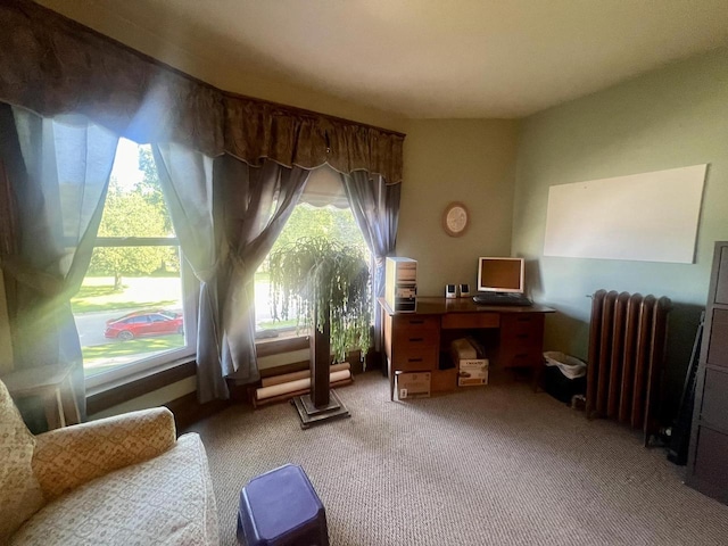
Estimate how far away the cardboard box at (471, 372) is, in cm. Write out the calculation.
Opposite edges: (457, 372), (488, 372)
True size ≈ 26.9 cm
Apparent size = 488 − 457 = 31 px
Focal length ≈ 310 px
Distance from the camera = focal length × true size / apparent size = 310 × 26.9 / 31 = 269.0 cm
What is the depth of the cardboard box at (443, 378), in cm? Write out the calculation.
Opposite edges: (430, 380), (457, 380)
True size ≈ 22.5 cm
Apparent size = 457 − 430 = 27 px
Distance from the camera = focal length × true size / apparent size = 310 × 22.5 / 27 = 258.3 cm
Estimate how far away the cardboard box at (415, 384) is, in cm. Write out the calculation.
Opposite edges: (394, 386), (430, 386)
True size ≈ 29.4 cm
Apparent size = 430 − 394 = 36 px
Distance from the camera = focal length × true size / apparent size = 310 × 29.4 / 36 = 253.2 cm
